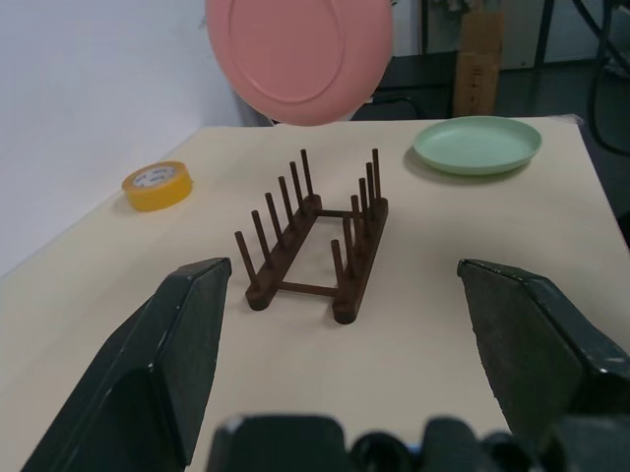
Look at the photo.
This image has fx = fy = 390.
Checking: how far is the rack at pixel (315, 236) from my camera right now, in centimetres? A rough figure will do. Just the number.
50
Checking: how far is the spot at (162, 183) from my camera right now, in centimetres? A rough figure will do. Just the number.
61
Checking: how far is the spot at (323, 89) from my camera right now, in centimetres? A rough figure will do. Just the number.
33
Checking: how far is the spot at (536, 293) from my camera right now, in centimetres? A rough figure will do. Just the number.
7
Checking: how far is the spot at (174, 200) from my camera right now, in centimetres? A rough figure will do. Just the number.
62
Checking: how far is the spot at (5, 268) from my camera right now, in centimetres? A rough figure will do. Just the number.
53
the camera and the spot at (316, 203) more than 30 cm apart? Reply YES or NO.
YES
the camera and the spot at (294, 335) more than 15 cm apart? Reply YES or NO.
YES
